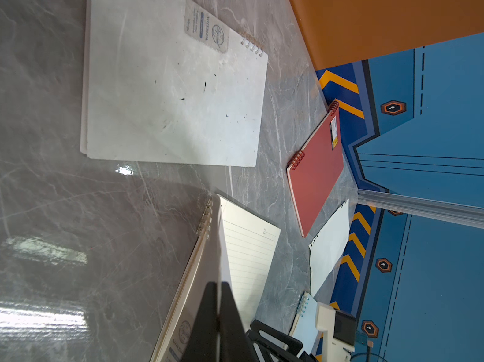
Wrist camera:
Which horizontal direction does the grey label take toward the red-orange notebook in this image, right or left?
right
Down or up in the picture: which way must the lined page go to end up at the grey label?
up
does moving the grey label to the red-orange notebook mean bringing it closer to the camera or farther from the camera?
farther
vertically in the picture, does the grey label go down or up to reach the red-orange notebook?
down
If the robot picked up the lined page and set it down at the grey label, would the object move farther from the camera or closer to the camera?
closer
